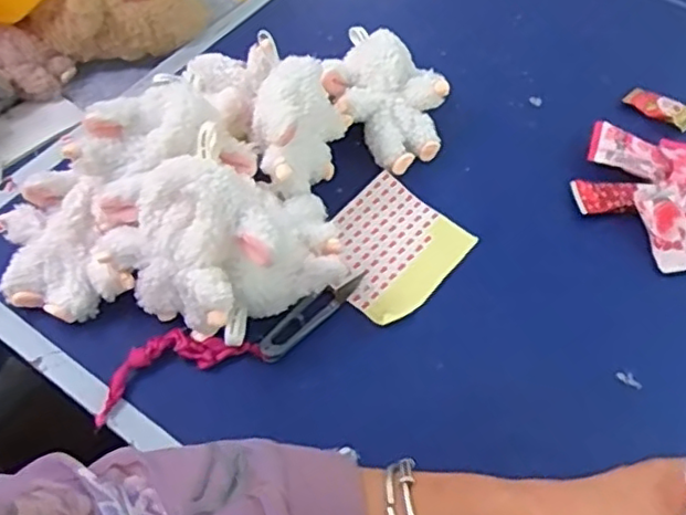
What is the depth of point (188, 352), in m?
0.469
